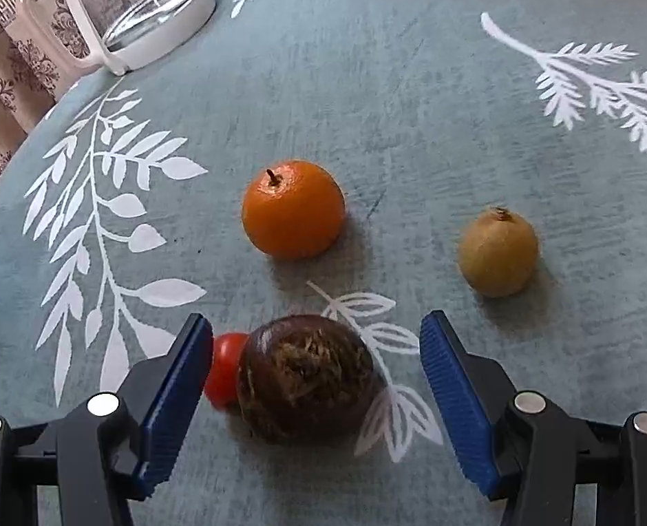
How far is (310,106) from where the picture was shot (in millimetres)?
227

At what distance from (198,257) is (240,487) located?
10.8cm

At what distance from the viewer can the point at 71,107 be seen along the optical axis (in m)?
0.387

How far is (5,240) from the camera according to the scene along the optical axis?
282 millimetres

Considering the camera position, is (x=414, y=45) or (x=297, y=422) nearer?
(x=297, y=422)

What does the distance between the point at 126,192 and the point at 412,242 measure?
0.618ft

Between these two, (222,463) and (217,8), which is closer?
(222,463)

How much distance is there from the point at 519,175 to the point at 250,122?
0.156 meters

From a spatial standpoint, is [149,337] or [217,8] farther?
[217,8]

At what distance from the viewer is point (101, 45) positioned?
0.359 metres

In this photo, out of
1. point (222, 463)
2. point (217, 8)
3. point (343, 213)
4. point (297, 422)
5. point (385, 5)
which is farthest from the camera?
point (217, 8)

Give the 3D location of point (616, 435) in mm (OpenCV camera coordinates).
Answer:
(62, 39, 70)

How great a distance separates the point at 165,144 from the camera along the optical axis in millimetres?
261

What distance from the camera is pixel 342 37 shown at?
25.5 centimetres

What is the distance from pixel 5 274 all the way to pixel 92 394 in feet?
0.545

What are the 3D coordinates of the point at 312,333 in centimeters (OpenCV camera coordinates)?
(-0.3, 2.0, 12.2)

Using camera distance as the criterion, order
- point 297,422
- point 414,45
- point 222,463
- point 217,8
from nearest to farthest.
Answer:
point 297,422, point 222,463, point 414,45, point 217,8

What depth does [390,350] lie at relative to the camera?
0.458 feet

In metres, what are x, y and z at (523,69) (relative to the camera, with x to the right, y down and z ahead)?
(0.104, -0.096, 0.183)

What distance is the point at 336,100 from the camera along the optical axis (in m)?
0.221

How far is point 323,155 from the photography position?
203mm

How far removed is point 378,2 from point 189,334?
0.275 m

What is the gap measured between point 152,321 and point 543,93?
8.39 inches
